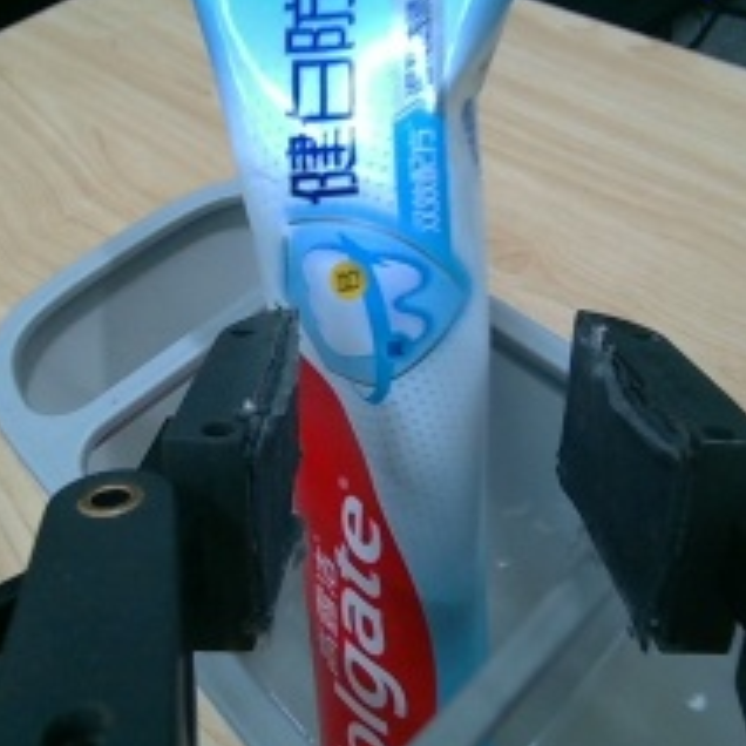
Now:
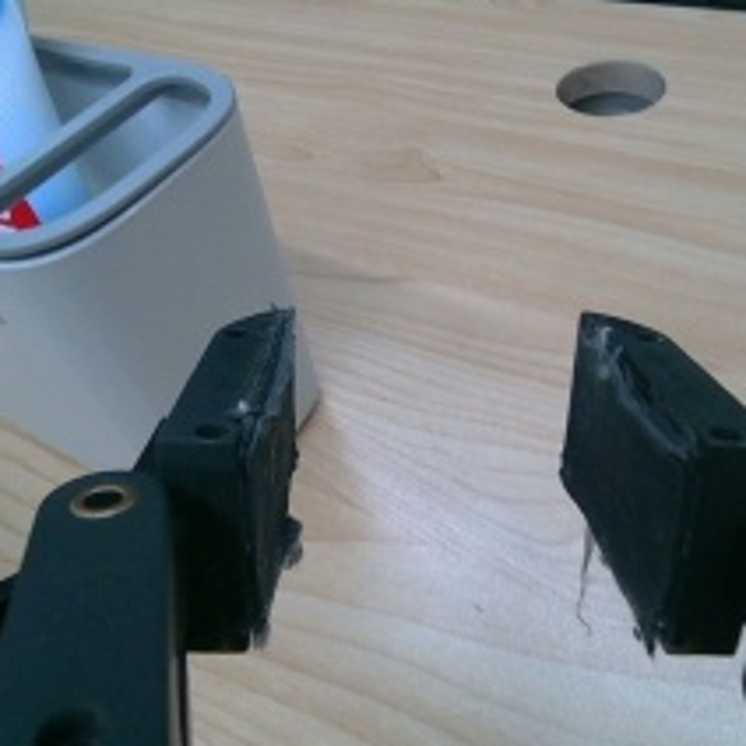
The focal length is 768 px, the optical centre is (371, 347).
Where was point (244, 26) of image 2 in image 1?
[538, 86]
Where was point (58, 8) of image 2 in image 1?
hidden
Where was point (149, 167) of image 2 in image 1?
out of view
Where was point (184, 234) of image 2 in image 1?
out of view
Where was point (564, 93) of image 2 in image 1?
out of view
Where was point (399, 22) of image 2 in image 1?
out of view
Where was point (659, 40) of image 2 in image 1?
out of view
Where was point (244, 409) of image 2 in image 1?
on the gripper
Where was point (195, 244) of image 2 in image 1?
out of view
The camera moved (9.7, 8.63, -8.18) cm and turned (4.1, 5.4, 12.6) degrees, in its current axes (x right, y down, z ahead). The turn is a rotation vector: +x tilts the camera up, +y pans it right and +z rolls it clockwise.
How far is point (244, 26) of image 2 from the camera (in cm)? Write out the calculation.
Match in image 1: (538, 86)
Lens distortion: small
Corrected for the turn = (538, 86) rotated by (-4.1, -5.4, -12.6) degrees = (409, 127)
Shift in x = 409 - 244 = 165 px
Pixels from centre = 409 - 371 = 38 px
Depth = (focal length * move right - pixels from centre * move ahead) / shift = (768 * 9.7 - 38 * (-8.18)) / 165 = (7449.6 - (-310.84)) / 165 = 7760.44 / 165 = 47.0 cm
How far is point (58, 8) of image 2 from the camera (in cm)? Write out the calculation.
Match in image 1: hidden, so can't triangulate
Depth by eye ≈ 54.3 cm
